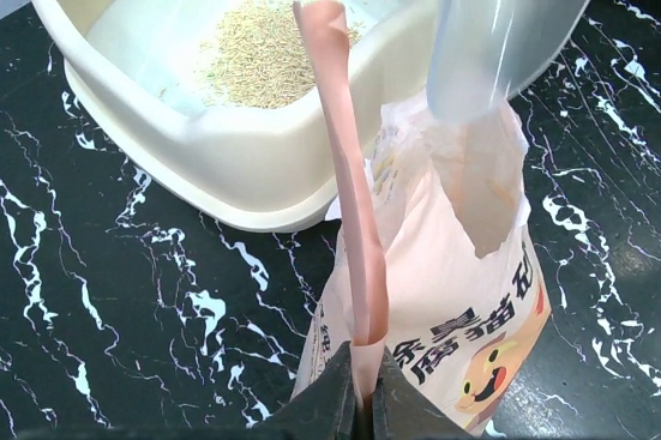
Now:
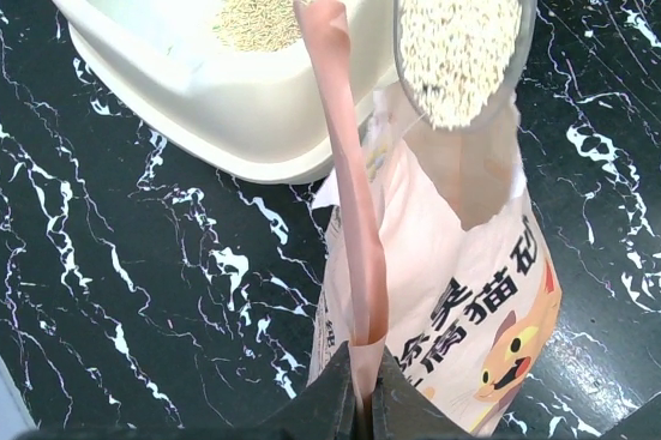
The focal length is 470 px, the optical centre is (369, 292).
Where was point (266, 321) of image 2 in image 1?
[240, 368]
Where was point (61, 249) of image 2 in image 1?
[27, 281]
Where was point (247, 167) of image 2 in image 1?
[232, 212]
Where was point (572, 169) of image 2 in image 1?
[547, 236]
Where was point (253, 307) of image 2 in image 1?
[227, 353]
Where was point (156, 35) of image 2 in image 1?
[150, 77]
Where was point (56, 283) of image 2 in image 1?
[18, 316]
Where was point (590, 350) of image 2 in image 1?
[562, 413]
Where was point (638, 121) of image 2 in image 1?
[608, 196]
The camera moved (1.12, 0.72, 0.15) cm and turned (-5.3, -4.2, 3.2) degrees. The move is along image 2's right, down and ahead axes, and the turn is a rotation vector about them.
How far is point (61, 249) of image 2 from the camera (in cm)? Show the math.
Same point in image 1: (27, 281)
Lens distortion: small
With the camera's turn undone = (27, 281) rotated by (5.3, 4.2, -3.2) degrees = (74, 256)
Shift in x = 74 - 61 = 13 px
Pixels from centre = 74 - 369 = -295 px
Depth = (focal length · move right - pixels from centre · move ahead) / shift = (470 · 1.12 - (-295) · 0.15) / 13 = (526.4 - (-44.25)) / 13 = 570.65 / 13 = 43.9 cm
